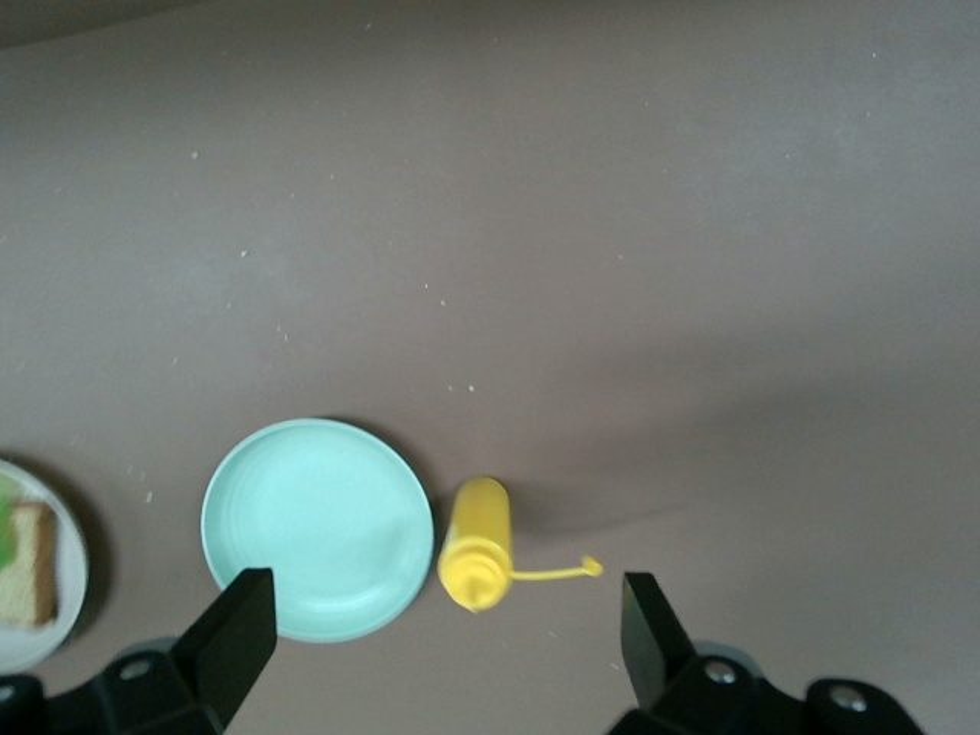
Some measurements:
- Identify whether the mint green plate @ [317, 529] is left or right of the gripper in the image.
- left
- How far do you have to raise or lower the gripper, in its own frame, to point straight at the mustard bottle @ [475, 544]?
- 7.9 centimeters down
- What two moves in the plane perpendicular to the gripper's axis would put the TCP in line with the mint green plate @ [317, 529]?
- 14.2 centimeters left, then 12.2 centimeters down
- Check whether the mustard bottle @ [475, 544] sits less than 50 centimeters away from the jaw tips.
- yes
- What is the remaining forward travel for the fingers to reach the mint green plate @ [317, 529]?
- 34.9 centimeters
